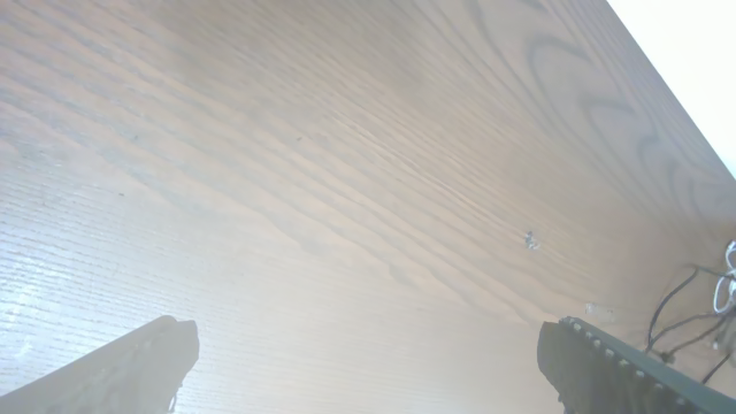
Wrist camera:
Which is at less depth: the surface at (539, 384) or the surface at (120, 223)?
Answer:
The surface at (120, 223).
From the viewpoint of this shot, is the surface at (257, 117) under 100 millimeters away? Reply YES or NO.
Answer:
NO.
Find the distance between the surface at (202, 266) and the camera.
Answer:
235 millimeters.
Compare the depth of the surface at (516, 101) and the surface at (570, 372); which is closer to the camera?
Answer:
The surface at (570, 372).
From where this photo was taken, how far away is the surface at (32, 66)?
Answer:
182 millimeters.
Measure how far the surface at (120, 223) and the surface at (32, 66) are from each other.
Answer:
87 millimeters.
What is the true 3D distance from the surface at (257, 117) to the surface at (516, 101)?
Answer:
242 millimeters.
